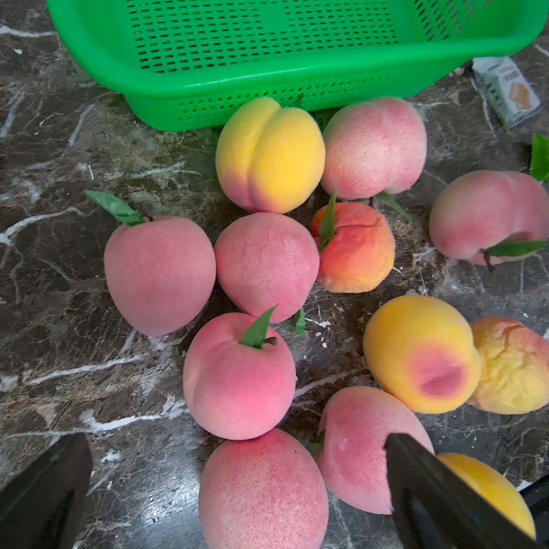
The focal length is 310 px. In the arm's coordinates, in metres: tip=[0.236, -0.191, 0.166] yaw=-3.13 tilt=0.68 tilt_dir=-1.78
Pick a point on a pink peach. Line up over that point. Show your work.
Pink peach: at (264, 248)
Where the gripper would land: (209, 394)
Gap right in the picture ≈ 0.035 m
Gap up in the picture ≈ 0.086 m
Picture right, in the arm's axes = (cos(yaw), sin(yaw)) = (cos(-3.13), sin(-3.13)) = (-1.000, -0.012)
Picture up, in the arm's axes = (-sin(yaw), cos(yaw)) = (0.012, -1.000)
Move = gap right × picture right + gap up × picture up = 0.035 × (-1.000, -0.012) + 0.086 × (0.012, -1.000) = (-0.034, -0.086) m
Target = tip + move = (0.236, -0.191) + (-0.034, -0.086) = (0.202, -0.277) m
Distance to move = √((-0.034)² + (-0.086)²) = 0.092 m
Lined up before moving (within 0.02 m)? 0.092 ≥ 0.02, so no
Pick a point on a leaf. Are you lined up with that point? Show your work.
Leaf: at (112, 204)
Where the gripper would land: (209, 394)
Gap right in the picture ≈ -0.063 m
Gap up in the picture ≈ 0.111 m
Picture right, in the arm's axes = (cos(yaw), sin(yaw)) = (cos(-3.13), sin(-3.13)) = (-1.000, -0.012)
Picture up, in the arm's axes = (-sin(yaw), cos(yaw)) = (0.012, -1.000)
Move = gap right × picture right + gap up × picture up = -0.063 × (-1.000, -0.012) + 0.111 × (0.012, -1.000) = (0.064, -0.110) m
Target = tip + move = (0.236, -0.191) + (0.064, -0.110) = (0.300, -0.301) m
Distance to move = √(0.064² + (-0.110)²) = 0.127 m
Lined up (within 0.02 m)? 0.127 ≥ 0.02, so no
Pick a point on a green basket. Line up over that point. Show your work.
Green basket: at (191, 58)
Where the gripper would land: (209, 394)
Gap right in the picture ≈ -0.014 m
Gap up in the picture ≈ 0.270 m
Picture right, in the arm's axes = (cos(yaw), sin(yaw)) = (cos(-3.13), sin(-3.13)) = (-1.000, -0.012)
Picture up, in the arm's axes = (-sin(yaw), cos(yaw)) = (0.012, -1.000)
Move = gap right × picture right + gap up × picture up = -0.014 × (-1.000, -0.012) + 0.270 × (0.012, -1.000) = (0.017, -0.270) m
Target = tip + move = (0.236, -0.191) + (0.017, -0.270) = (0.253, -0.461) m
Distance to move = √(0.017² + (-0.270)²) = 0.271 m
Lined up before moving (within 0.02 m)? 0.271 ≥ 0.02, so no
